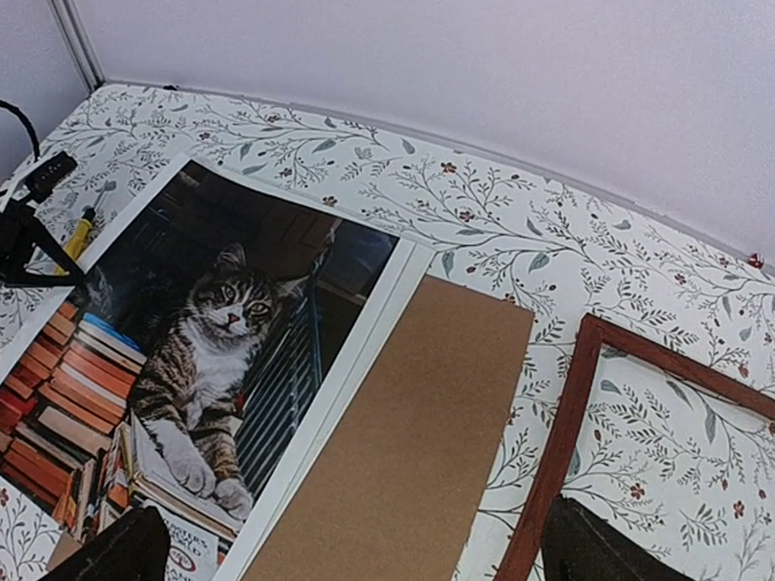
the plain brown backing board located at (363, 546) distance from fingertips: 25.3 centimeters
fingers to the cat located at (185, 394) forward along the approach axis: 24.5 centimeters
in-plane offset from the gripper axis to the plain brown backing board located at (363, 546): right: 1.2 centimeters; down: 21.0 centimeters
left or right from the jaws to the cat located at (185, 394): left
